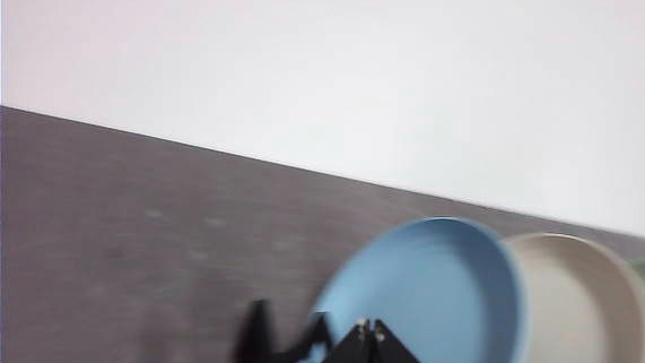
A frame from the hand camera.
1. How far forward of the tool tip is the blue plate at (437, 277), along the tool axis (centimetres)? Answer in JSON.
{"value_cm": 25.7}
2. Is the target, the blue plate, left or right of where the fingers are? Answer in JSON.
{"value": "right"}
